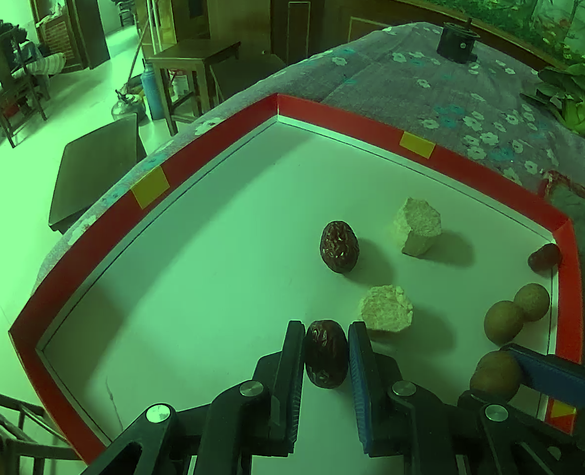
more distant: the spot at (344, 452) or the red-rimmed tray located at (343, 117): the red-rimmed tray located at (343, 117)
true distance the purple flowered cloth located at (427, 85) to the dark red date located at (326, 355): 0.348 m
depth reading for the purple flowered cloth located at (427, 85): 0.316 m
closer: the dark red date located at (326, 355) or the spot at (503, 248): the dark red date located at (326, 355)
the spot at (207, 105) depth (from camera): 1.201 m
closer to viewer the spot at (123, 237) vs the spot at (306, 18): the spot at (123, 237)
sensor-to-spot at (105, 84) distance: 2.030 m
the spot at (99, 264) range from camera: 0.150 m
